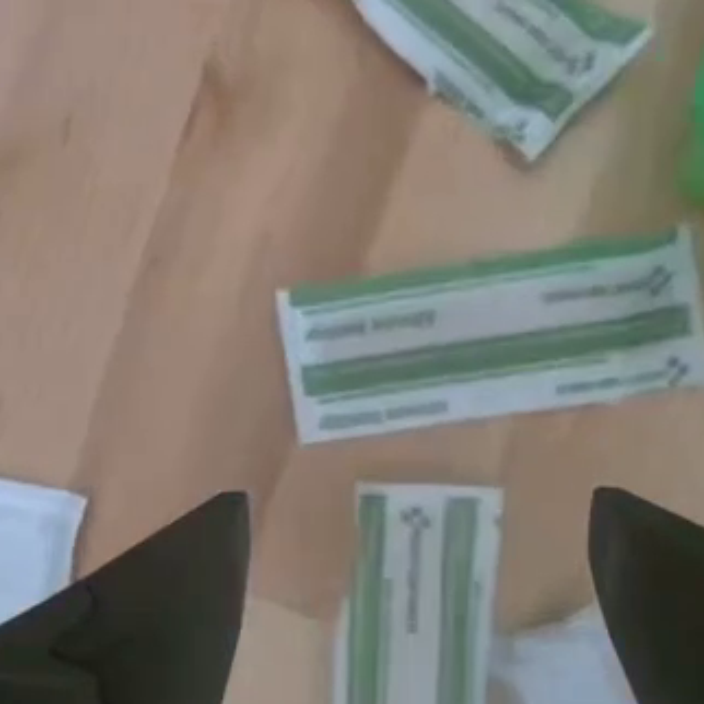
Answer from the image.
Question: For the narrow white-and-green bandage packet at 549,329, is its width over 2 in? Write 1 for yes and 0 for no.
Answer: 0

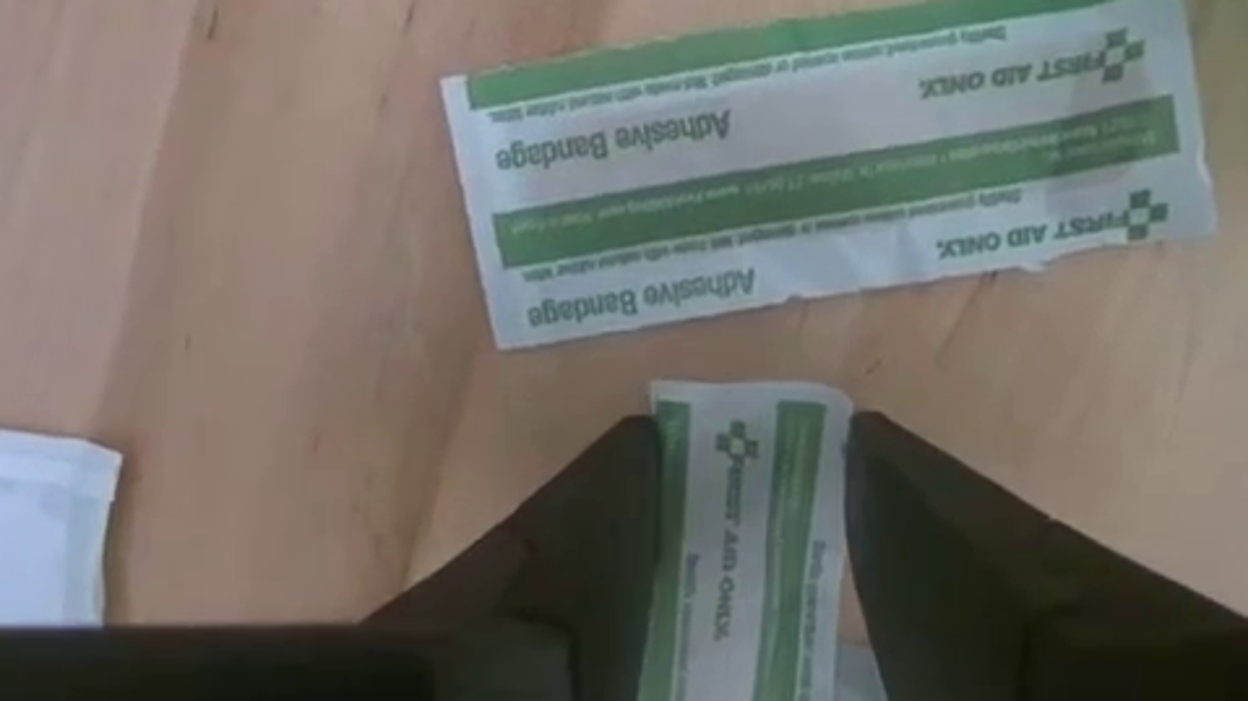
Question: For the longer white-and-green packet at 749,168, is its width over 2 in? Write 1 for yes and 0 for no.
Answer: 0

